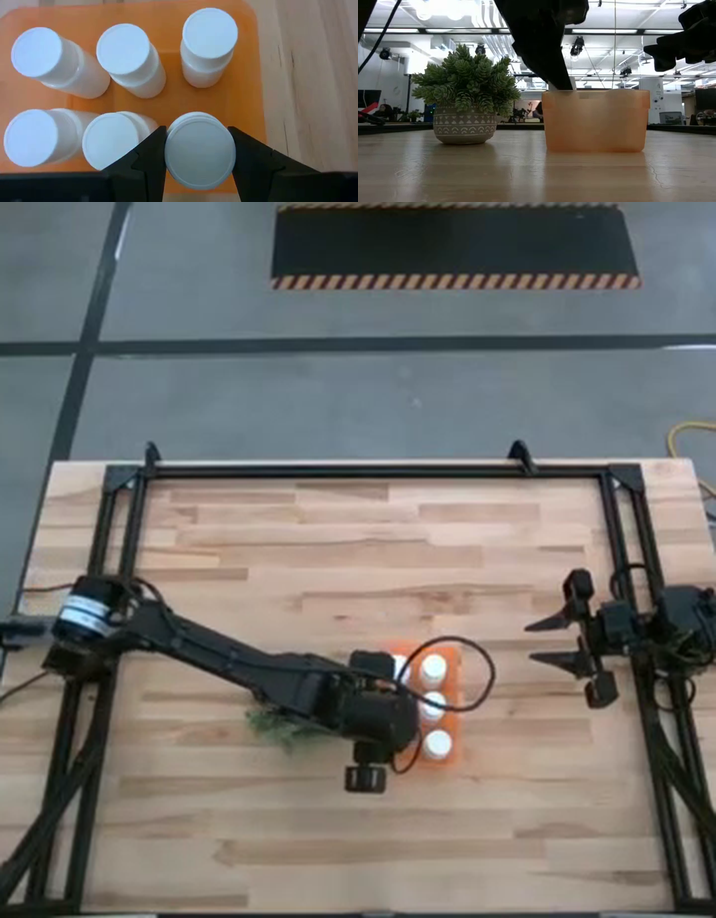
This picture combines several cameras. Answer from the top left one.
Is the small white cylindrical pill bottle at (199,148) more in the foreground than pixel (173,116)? Yes
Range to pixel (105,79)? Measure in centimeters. ~17.8 centimeters
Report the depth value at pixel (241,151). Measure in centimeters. ~8.3 centimeters
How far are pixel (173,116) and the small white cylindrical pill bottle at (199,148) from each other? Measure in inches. ~3.6 inches
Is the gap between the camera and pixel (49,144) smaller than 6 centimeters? No
